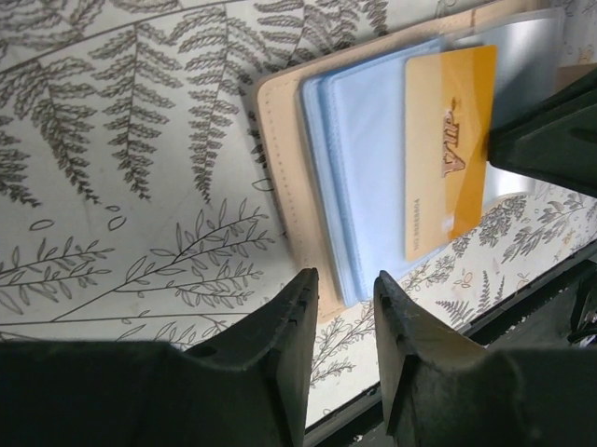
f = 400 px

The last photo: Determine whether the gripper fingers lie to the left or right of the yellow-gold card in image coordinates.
Left.
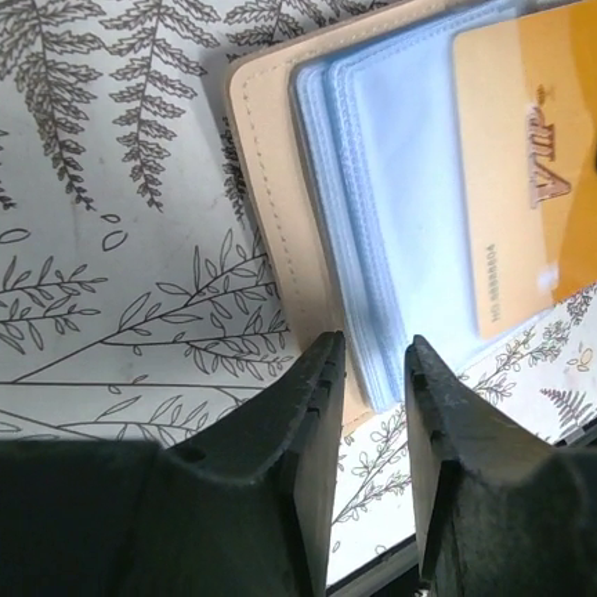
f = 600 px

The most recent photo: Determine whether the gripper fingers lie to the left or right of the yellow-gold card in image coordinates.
Left.
